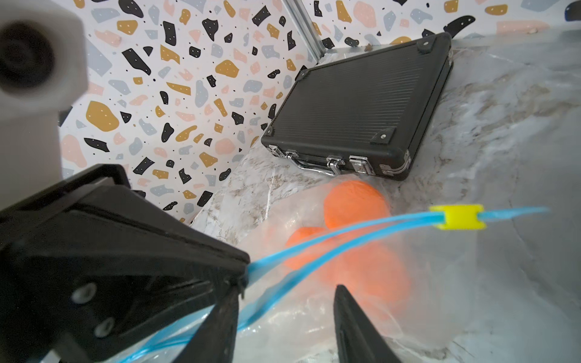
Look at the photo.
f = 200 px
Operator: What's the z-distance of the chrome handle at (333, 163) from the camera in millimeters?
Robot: 325 mm
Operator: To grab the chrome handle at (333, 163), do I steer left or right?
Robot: Right
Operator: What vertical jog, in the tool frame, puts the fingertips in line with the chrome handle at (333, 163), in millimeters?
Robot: 35 mm down
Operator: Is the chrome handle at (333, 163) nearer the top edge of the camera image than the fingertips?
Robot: Yes
